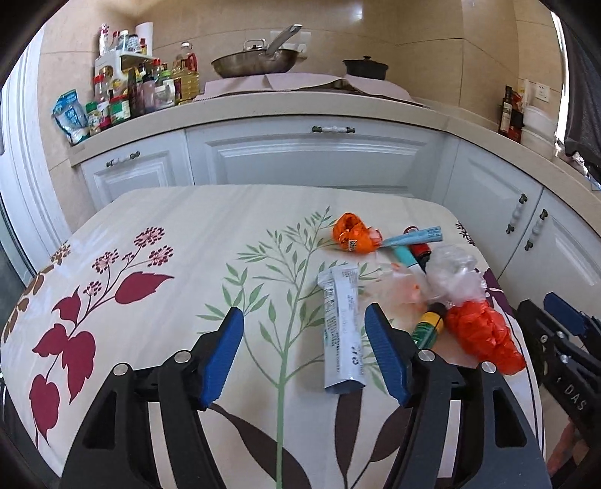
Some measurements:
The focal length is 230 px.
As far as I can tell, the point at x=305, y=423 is 5.1 inches from the camera.
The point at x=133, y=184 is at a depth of 20.1 inches.
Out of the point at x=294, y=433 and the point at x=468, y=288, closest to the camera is the point at x=294, y=433.
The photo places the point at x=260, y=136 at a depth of 21.0 inches.
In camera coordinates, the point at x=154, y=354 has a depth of 6.2 inches.
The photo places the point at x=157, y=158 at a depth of 19.3 inches.
